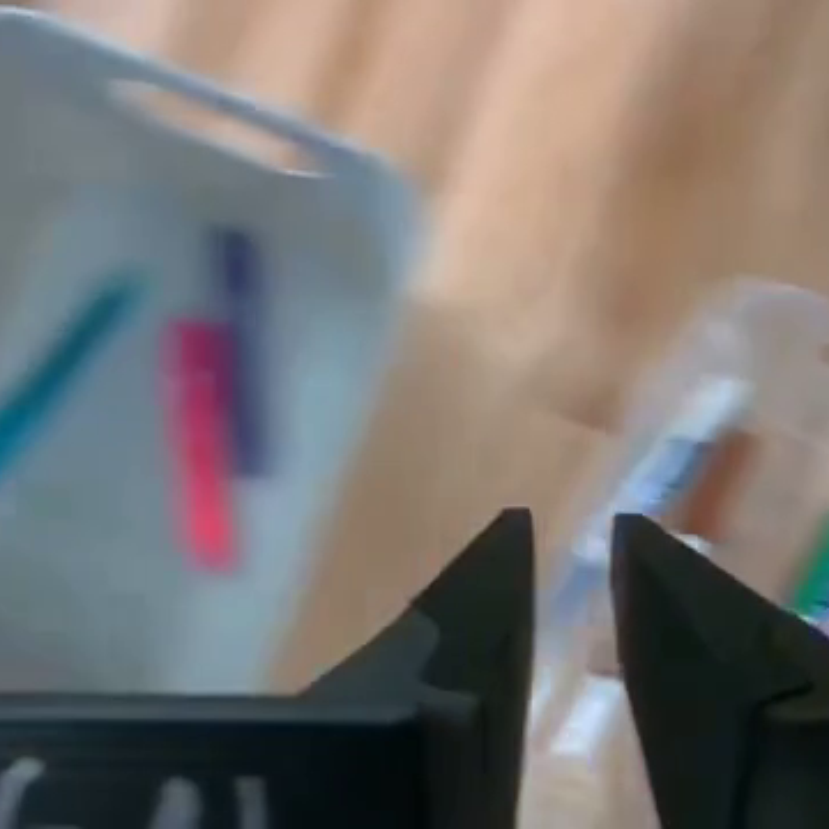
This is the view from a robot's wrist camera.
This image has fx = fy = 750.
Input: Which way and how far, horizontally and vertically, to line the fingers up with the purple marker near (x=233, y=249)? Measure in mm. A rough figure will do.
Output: 113 millimeters to the left, then 23 millimeters up.
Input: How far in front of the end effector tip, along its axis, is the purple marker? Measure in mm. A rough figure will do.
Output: Around 173 millimeters.
